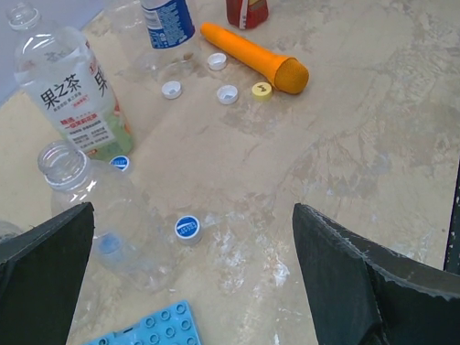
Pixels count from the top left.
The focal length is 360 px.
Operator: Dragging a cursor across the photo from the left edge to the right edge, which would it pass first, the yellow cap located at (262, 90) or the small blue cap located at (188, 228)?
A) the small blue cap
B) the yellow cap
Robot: A)
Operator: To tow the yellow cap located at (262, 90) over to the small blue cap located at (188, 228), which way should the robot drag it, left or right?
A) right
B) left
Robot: B)
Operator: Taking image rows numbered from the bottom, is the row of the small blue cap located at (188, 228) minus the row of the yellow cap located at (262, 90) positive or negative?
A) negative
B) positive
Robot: A)
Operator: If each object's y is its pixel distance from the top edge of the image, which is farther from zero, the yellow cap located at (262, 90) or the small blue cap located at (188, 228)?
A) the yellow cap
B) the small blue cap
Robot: B)
